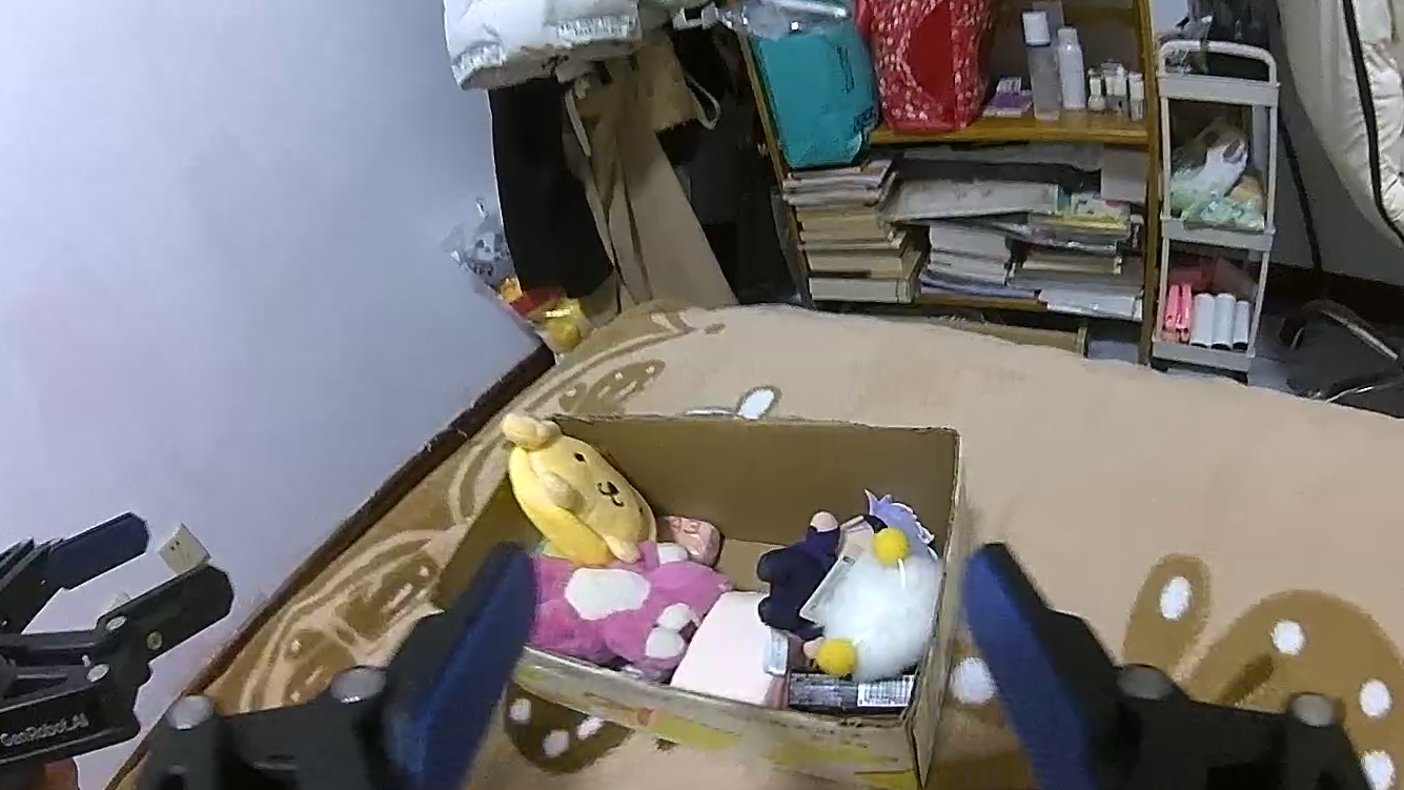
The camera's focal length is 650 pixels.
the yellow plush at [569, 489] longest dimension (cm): 9.9
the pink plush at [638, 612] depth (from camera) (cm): 31.0
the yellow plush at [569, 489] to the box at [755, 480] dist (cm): 10.3
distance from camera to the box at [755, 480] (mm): 359
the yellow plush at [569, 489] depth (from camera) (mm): 320
